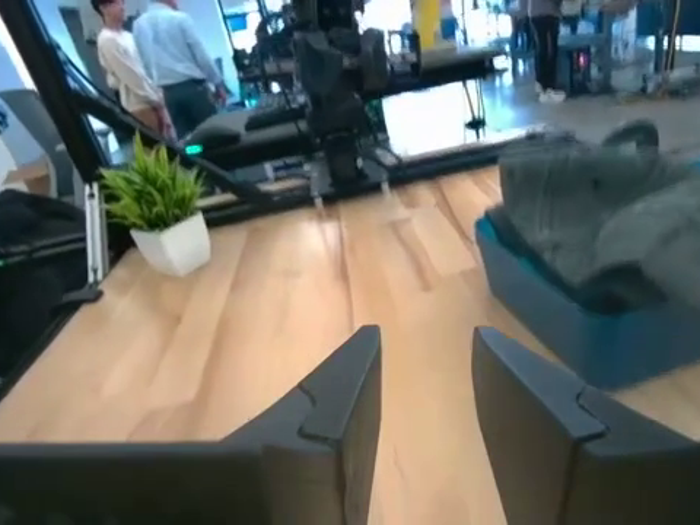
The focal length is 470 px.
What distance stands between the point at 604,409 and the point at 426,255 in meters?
0.460

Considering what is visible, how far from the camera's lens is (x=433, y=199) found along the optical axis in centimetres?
66.4

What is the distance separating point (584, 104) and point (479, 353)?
4.308 meters

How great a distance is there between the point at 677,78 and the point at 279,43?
4198mm

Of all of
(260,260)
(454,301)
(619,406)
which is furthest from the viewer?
(260,260)

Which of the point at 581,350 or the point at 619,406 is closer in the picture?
the point at 619,406

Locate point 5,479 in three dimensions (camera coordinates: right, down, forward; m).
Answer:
(-0.025, 0.016, 0.037)

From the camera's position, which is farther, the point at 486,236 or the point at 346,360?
the point at 486,236

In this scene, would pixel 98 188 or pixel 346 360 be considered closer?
pixel 346 360

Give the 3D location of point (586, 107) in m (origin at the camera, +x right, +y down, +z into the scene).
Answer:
(1.914, -1.254, 3.669)

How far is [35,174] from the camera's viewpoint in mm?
2741

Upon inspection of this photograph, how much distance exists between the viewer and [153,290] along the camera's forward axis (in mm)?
598

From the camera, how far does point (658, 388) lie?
0.292m

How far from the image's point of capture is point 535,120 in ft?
11.989

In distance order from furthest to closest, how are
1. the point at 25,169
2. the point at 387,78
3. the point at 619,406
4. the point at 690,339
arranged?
the point at 25,169 > the point at 387,78 > the point at 690,339 > the point at 619,406

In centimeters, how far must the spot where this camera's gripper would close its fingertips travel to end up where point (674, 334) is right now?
25.2

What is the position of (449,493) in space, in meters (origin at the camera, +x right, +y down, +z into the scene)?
(0.058, 0.134, 0.268)

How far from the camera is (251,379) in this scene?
0.402m

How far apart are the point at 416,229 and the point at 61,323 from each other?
1.419 ft

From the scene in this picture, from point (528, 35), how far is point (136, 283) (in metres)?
4.271

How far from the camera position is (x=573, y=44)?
3834 mm

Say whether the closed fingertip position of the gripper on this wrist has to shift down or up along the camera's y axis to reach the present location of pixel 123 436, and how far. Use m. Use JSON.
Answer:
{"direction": "down", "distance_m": 0.115}

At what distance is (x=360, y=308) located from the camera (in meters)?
0.459

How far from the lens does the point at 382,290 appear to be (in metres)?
0.477

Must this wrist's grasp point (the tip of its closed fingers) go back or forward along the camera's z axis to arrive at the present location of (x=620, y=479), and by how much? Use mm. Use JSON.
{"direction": "back", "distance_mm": 58}

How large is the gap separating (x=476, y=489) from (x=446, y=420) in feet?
0.179

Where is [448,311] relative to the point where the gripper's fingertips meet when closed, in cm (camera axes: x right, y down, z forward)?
(7.0, 2.5, 31.4)
